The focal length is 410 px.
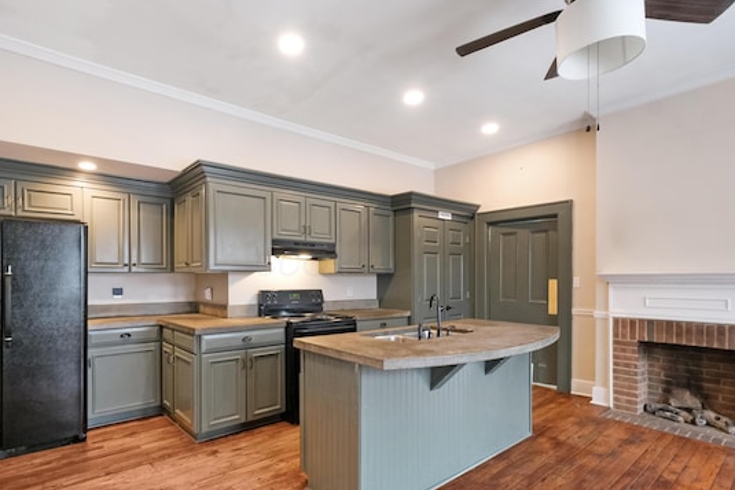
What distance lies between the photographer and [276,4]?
2494mm

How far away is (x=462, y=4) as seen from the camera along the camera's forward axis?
8.41 feet

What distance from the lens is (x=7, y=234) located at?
2.75 metres

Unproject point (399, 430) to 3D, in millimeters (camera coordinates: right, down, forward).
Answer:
(168, 1014, 2193)

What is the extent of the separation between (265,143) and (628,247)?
3677 millimetres

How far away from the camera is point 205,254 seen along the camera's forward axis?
3.35 meters

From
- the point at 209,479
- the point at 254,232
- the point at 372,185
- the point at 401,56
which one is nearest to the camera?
the point at 209,479

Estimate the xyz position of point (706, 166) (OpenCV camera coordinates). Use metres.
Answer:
(2.83, -0.65, 3.63)

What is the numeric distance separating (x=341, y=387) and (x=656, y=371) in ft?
11.5

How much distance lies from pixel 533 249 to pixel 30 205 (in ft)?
16.6

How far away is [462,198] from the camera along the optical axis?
561cm

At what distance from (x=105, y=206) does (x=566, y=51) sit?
371cm

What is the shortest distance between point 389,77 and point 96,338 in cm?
323

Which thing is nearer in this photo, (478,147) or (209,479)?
(209,479)

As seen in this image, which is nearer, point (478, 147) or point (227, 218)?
point (227, 218)

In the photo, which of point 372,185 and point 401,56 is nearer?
point 401,56

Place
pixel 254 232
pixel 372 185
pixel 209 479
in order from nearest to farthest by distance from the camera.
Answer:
pixel 209 479 → pixel 254 232 → pixel 372 185

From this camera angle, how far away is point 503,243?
207 inches

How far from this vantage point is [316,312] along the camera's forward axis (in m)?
4.35

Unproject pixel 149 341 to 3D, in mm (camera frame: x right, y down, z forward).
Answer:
(-1965, 864, 3497)

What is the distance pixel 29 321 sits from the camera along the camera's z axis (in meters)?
2.81

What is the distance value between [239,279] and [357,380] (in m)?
2.20

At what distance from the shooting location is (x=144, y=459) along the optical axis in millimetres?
2718
